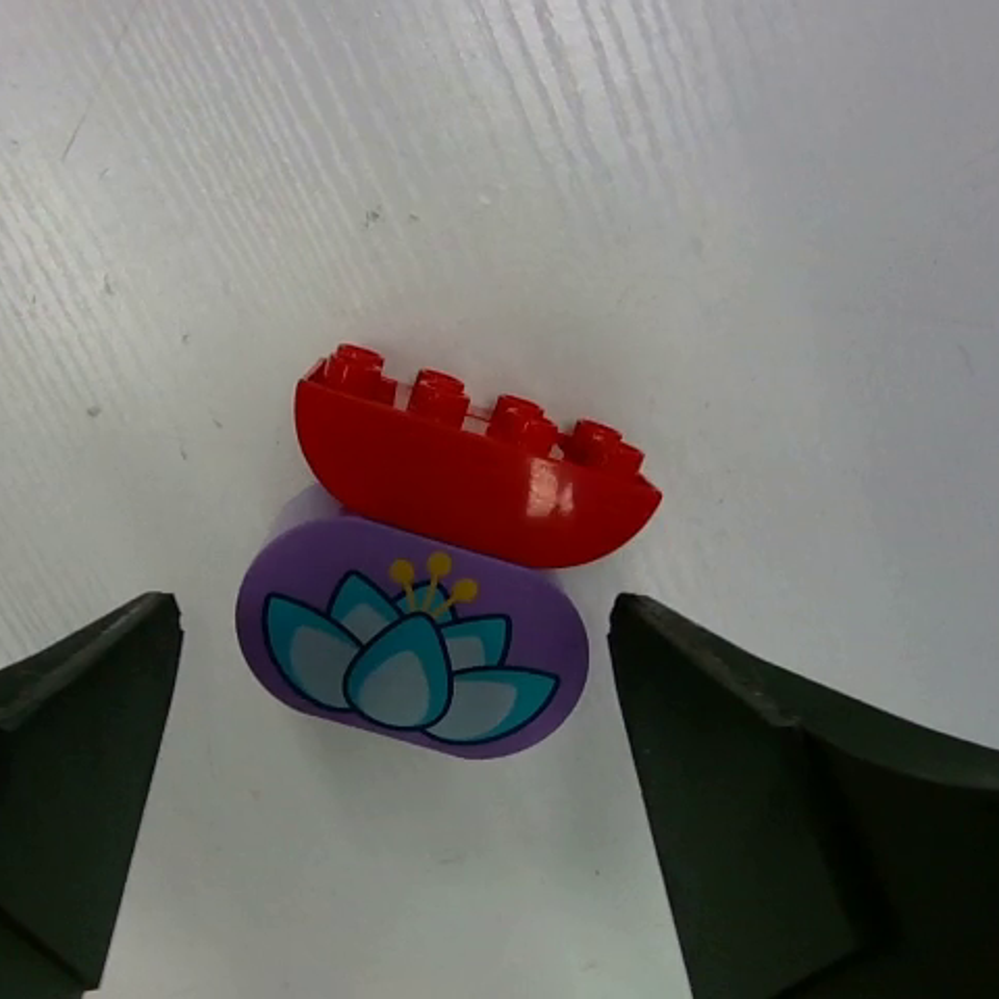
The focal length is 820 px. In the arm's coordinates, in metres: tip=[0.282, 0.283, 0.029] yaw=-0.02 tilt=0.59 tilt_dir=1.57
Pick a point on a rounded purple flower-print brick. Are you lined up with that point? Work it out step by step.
Rounded purple flower-print brick: pixel (460, 667)
Where the gripper would land: (390, 610)
Offset right in the picture ≈ 0.012 m
Offset up in the picture ≈ -0.008 m
Picture right, in the arm's axes = (cos(yaw), sin(yaw)) = (cos(-0.02), sin(-0.02)) = (1.000, -0.020)
Picture up, in the arm's axes = (-sin(yaw), cos(yaw)) = (0.020, 1.000)
Move = offset right × picture right + offset up × picture up = 0.012 × (1.000, -0.020) + (-0.008) × (0.020, 1.000) = (0.012, -0.008) m
Target = tip + move = (0.282, 0.283) + (0.012, -0.008) = (0.294, 0.275) m
Distance to move = √(0.012² + (-0.008)²) = 0.014 m
Lined up (within 0.02 m)? 0.014 < 0.02, so yes
